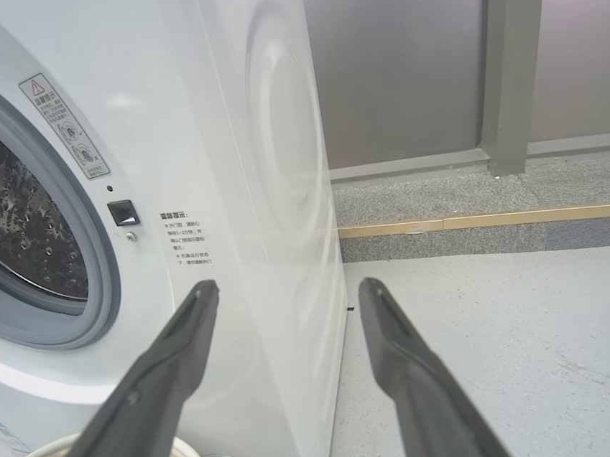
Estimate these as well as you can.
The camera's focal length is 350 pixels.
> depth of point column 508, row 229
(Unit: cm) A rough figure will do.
Approx. 91 centimeters.
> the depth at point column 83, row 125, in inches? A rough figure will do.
Approx. 10 inches.
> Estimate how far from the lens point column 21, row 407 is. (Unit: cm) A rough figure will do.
Approx. 48 centimeters.
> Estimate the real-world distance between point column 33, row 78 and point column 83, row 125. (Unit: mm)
Approx. 47 millimeters.
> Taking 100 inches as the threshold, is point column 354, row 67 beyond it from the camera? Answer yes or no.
No.
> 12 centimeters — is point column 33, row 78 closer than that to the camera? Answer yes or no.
No.
